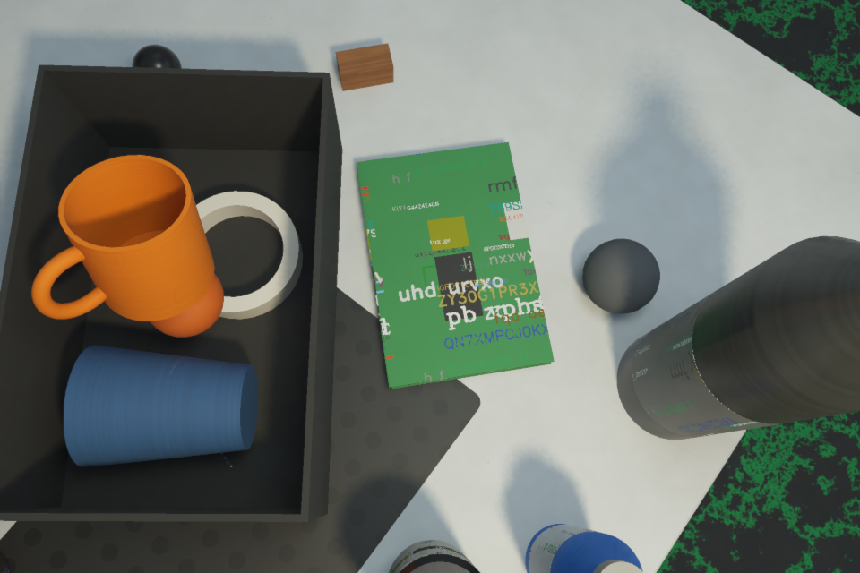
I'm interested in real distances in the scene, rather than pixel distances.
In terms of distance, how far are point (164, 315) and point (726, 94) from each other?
1.687 ft

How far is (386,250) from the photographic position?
0.585 m

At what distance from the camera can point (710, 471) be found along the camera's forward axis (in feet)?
1.841

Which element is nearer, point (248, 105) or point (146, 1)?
point (248, 105)

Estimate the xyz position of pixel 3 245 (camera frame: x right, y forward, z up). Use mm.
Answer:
(-347, 587, 33)

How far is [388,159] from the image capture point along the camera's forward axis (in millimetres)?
606

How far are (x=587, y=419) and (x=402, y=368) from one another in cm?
15.1

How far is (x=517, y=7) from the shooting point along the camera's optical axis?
66.6 cm

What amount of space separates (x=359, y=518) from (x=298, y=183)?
275mm

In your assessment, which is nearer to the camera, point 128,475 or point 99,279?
point 99,279

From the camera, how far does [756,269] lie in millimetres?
375

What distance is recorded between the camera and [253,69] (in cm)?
63.8

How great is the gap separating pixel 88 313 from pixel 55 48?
0.248 meters

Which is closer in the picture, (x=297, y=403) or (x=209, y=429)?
(x=209, y=429)

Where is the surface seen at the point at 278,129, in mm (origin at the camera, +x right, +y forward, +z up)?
(-122, 578, 126)

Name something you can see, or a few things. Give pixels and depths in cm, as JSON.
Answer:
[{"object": "book", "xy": [451, 265], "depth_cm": 58.4}, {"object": "mug", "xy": [129, 218], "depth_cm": 49.7}]

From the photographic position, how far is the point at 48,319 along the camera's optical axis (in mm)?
509

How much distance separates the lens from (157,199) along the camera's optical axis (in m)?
0.490
